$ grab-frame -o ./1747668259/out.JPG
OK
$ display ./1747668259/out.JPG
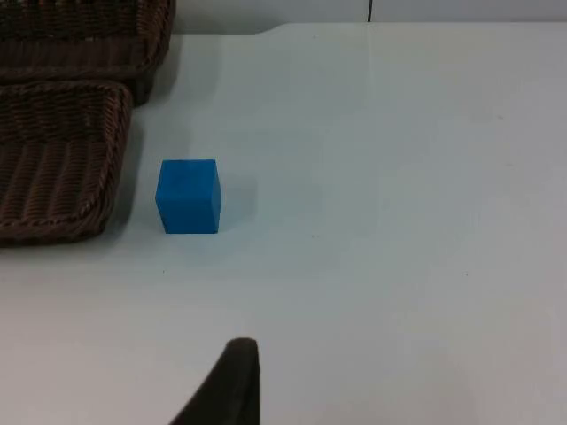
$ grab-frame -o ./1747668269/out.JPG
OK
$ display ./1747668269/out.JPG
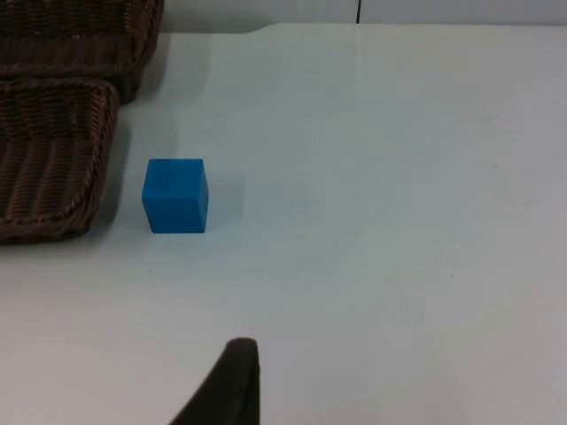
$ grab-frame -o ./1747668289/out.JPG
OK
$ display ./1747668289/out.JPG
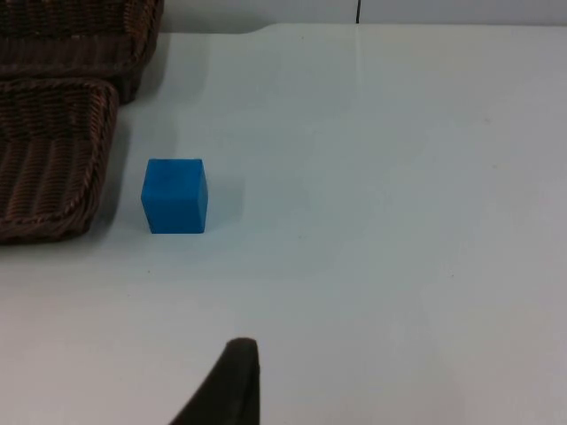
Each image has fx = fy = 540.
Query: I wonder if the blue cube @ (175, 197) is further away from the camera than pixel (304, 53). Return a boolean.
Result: false
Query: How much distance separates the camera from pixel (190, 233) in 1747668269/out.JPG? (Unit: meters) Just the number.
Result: 0.501
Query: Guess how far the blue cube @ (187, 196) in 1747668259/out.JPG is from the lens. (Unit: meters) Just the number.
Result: 0.466
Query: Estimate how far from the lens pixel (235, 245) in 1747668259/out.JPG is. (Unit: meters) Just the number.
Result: 0.493
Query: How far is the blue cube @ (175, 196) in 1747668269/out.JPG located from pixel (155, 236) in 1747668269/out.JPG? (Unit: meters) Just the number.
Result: 0.056
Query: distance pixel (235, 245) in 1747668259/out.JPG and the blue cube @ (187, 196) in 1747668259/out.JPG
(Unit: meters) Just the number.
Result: 0.064
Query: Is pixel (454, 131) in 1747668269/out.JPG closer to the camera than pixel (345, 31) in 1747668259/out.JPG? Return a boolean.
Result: true
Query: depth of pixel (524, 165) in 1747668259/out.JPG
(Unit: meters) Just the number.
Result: 0.549
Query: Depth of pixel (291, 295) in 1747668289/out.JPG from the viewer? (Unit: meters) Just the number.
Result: 0.457
